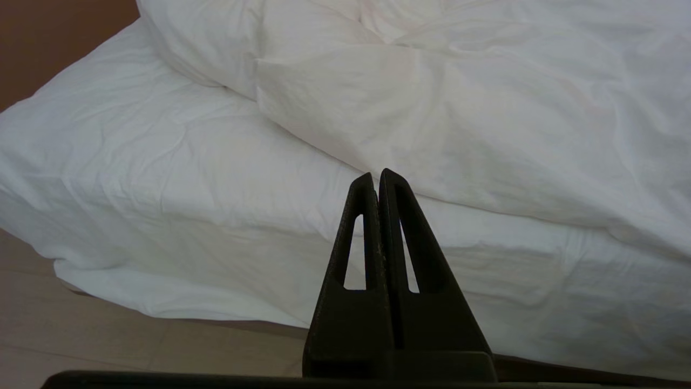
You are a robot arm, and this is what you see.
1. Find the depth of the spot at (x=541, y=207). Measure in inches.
Along the camera's viewing axis, the spot at (x=541, y=207) is 15.6 in out.
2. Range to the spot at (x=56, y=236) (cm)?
The spot at (x=56, y=236) has a depth from the camera of 61.0 cm.
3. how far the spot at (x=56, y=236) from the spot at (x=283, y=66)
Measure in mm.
distance from the spot at (x=56, y=236) to the spot at (x=283, y=66) is roughly 510 mm
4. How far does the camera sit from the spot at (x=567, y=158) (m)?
The spot at (x=567, y=158) lies at roughly 0.383 m from the camera.
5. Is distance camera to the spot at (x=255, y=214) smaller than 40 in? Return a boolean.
True
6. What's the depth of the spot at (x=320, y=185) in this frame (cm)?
The spot at (x=320, y=185) has a depth from the camera of 46.4 cm.
